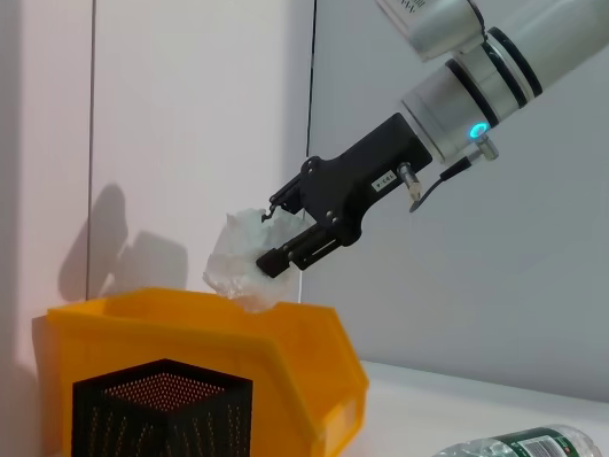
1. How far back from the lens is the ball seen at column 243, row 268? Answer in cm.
52.8 cm
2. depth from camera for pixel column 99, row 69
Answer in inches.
22.4 in
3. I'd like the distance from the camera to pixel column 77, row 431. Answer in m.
0.371 m
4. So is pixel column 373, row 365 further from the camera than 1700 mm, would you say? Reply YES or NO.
NO
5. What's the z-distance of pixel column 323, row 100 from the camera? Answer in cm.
91.7 cm
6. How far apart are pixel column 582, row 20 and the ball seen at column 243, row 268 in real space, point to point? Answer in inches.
11.3 in
